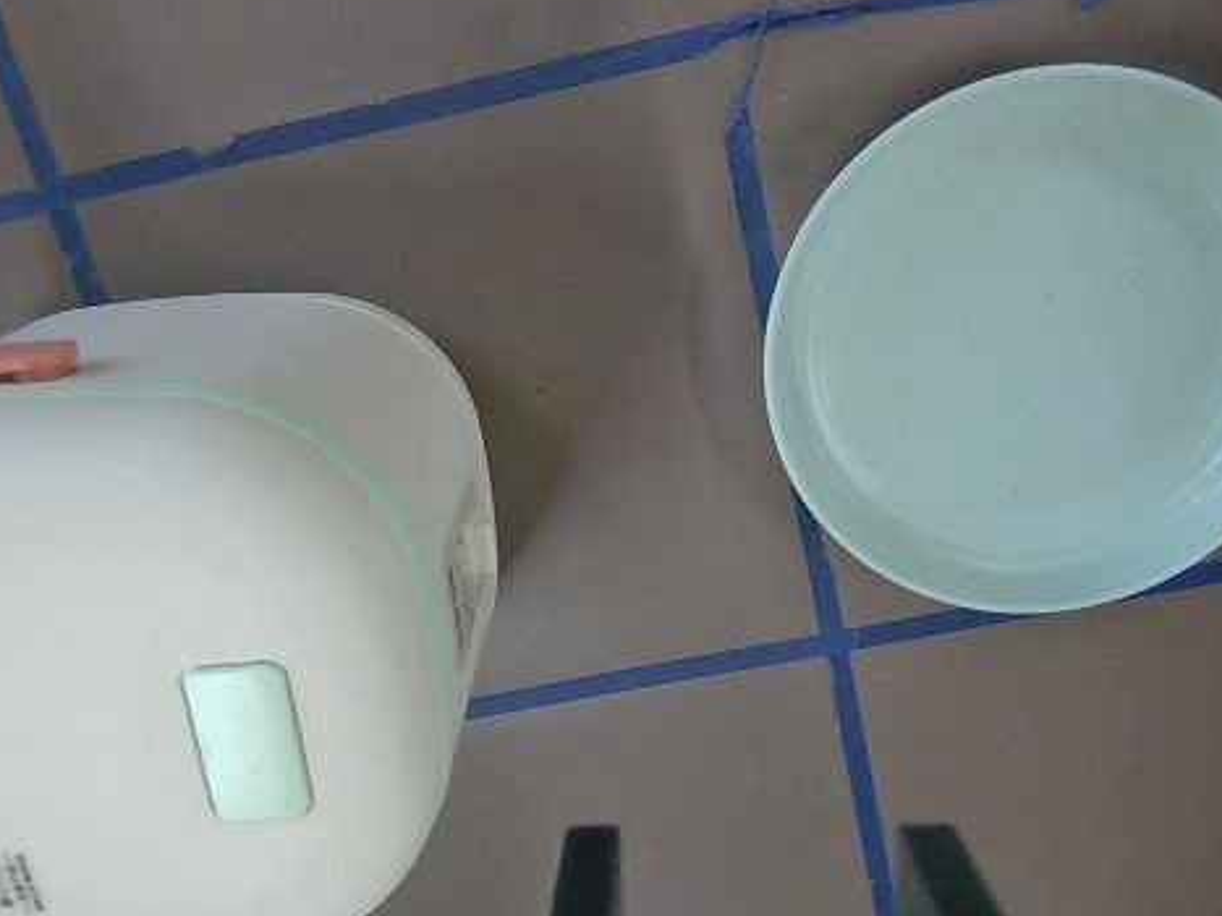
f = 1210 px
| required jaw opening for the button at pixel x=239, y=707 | 2.6 centimetres |
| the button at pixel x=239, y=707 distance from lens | 29.2 centimetres |
